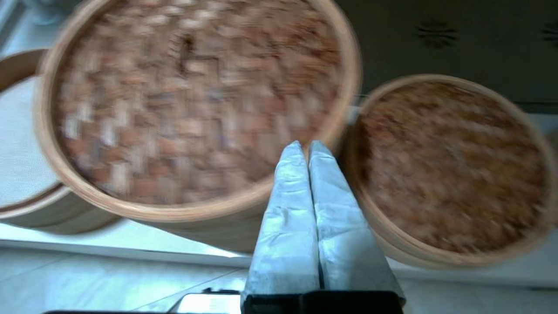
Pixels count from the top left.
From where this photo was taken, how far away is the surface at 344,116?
8.5 inches
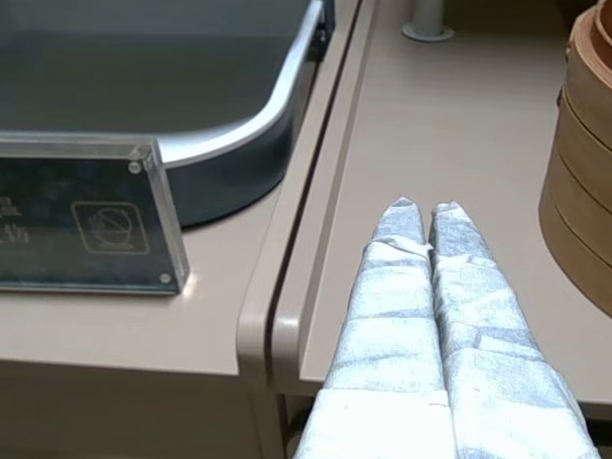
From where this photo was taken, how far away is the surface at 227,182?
17.8 inches
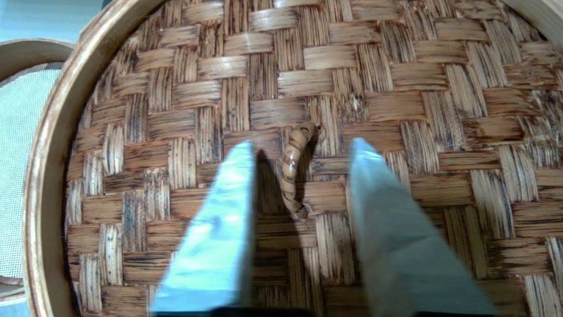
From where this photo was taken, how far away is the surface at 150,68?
6.5 inches
